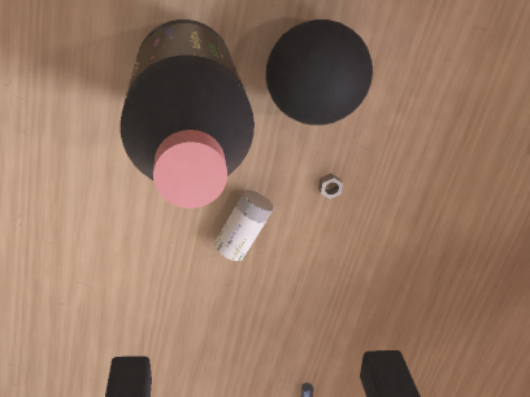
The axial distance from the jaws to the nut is 10.6 in.
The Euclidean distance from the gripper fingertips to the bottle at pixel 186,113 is 5.2 in.
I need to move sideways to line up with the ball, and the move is 2.2 in right.
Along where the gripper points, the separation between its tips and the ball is 8.3 in.
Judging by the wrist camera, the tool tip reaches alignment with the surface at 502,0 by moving up.
